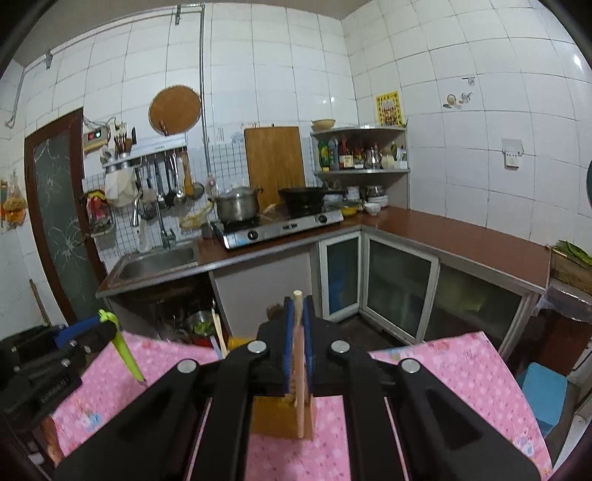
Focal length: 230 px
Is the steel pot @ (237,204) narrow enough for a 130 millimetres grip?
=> no
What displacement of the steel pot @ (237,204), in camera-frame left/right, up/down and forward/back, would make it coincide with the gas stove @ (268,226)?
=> right 170 millimetres, down 119 millimetres, back 4 millimetres
